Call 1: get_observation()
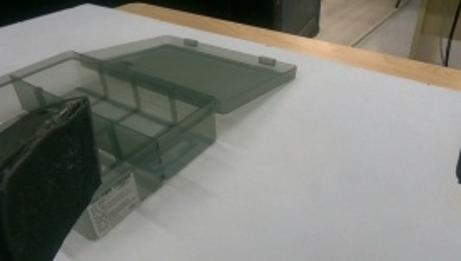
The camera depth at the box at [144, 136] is 25 cm.
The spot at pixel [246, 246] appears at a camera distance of 22 cm.
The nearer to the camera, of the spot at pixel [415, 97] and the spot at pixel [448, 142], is the spot at pixel [448, 142].
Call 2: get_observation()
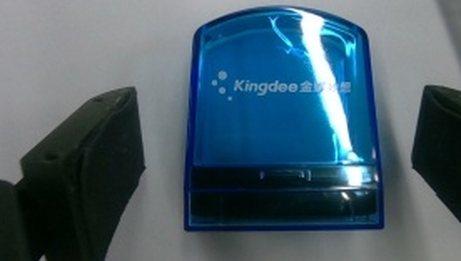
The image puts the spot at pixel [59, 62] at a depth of 12 cm.
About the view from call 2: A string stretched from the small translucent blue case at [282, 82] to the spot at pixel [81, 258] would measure 6 cm.
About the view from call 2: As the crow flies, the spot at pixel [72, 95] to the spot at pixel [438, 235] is 12 cm.
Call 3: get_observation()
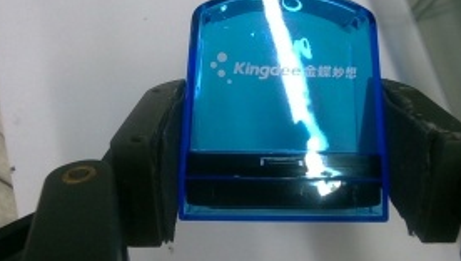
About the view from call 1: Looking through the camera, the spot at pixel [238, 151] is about 30 cm away.
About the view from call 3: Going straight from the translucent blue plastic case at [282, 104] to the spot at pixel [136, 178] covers 3 cm.
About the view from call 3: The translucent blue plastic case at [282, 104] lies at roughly 8 cm from the camera.
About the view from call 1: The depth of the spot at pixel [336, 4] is 304 cm.
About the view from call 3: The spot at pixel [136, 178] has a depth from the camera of 7 cm.
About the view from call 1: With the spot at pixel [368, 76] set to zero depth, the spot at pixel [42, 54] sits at 11 cm.
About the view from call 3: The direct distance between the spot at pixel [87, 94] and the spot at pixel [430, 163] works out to 13 cm.
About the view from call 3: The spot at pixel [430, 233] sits 7 cm from the camera.
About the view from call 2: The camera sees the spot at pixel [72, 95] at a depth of 12 cm.
